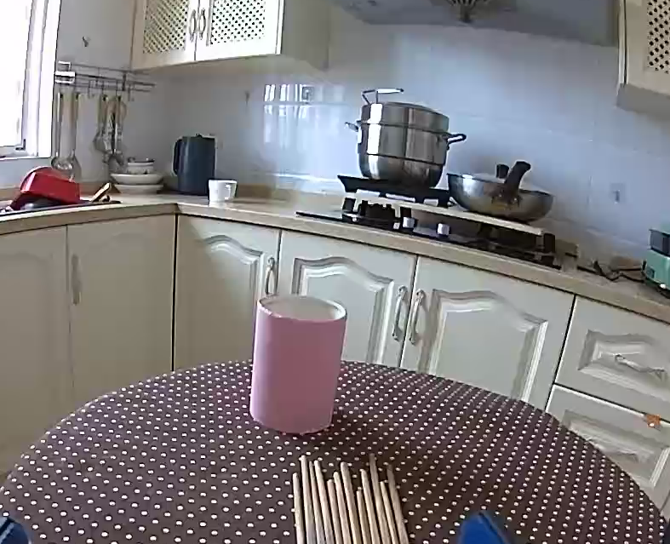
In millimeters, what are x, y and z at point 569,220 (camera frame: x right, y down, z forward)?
(772, -196, 1604)

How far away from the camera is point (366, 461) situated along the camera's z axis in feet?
1.38

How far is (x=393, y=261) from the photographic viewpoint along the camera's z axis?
1.32 metres

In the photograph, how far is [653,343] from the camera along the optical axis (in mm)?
1048

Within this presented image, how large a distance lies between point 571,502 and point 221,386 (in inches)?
14.26

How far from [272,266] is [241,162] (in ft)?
2.74

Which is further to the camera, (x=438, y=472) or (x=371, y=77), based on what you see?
(x=371, y=77)

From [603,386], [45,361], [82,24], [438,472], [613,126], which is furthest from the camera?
[82,24]

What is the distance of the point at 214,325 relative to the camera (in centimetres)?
162.1

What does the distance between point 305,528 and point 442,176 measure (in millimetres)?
1523

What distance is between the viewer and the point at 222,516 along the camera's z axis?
0.32 meters

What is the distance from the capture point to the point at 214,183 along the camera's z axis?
5.728ft

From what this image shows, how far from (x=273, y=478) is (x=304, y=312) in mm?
164

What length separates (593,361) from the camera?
111.6cm

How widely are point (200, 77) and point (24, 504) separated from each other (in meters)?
2.17

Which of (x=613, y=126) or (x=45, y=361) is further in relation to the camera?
(x=613, y=126)

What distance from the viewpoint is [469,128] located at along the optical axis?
5.643 ft

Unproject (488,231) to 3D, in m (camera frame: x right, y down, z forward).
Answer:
(0.429, -0.122, 1.432)

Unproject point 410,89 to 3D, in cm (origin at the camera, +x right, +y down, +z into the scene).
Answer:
(28.4, -65.5, 179.7)

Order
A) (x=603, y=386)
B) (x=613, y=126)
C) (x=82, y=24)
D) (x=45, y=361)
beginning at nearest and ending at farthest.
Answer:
(x=603, y=386)
(x=45, y=361)
(x=613, y=126)
(x=82, y=24)

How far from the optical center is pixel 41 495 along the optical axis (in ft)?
0.99

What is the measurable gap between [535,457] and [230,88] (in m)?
2.02
